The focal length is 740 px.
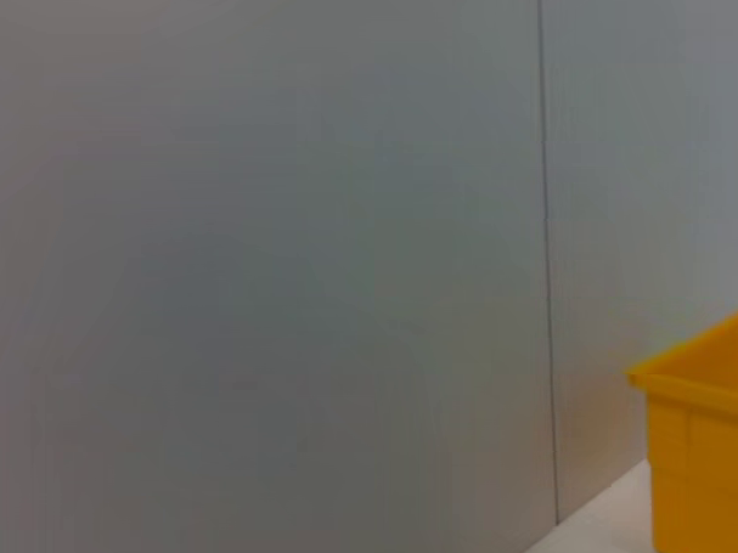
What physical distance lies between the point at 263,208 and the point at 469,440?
0.19 meters

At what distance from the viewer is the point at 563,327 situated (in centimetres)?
47.1

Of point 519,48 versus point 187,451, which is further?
point 519,48

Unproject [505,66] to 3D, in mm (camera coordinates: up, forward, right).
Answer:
(114, 403, 73)

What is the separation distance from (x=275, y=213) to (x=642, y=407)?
36.7 cm

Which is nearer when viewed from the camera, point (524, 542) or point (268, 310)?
point (268, 310)

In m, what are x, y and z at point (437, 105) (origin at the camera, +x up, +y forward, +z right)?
(0.085, 0.370, 0.034)

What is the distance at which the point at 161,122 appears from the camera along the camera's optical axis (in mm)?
272

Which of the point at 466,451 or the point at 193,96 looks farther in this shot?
the point at 466,451

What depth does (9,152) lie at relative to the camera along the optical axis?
0.782ft

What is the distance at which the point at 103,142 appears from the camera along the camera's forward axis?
259mm

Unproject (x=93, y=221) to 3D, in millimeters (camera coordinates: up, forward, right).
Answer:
(19, 259, -96)

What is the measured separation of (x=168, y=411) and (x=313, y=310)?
0.08m

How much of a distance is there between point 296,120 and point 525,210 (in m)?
0.17

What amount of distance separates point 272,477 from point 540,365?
20.1 centimetres

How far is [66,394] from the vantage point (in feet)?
0.85

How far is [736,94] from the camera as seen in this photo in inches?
24.00

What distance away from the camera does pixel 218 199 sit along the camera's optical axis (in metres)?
0.29

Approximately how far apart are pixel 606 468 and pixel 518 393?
131 mm

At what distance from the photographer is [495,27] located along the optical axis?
0.39 m

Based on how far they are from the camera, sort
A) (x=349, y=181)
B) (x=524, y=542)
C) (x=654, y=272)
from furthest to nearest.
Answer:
(x=654, y=272) > (x=524, y=542) > (x=349, y=181)

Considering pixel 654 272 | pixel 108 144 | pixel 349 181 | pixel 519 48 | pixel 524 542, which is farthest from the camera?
pixel 654 272

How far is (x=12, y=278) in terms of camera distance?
0.24 metres
